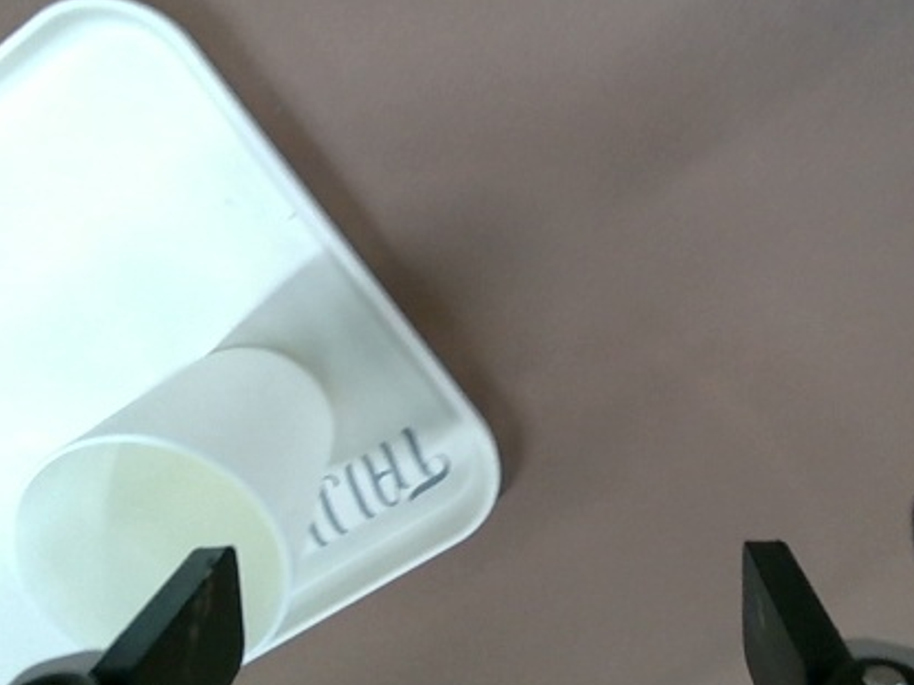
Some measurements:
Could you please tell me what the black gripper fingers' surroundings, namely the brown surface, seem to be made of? The brown surface seems to be a smooth, matte material, though its exact type isn't clear.
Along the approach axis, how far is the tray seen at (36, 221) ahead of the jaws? The approach depth from the fingertips to the tray seen at (36, 221) is about 5.0 inches.
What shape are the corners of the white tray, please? Rounded
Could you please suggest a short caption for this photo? White cup on a tray, seen from above
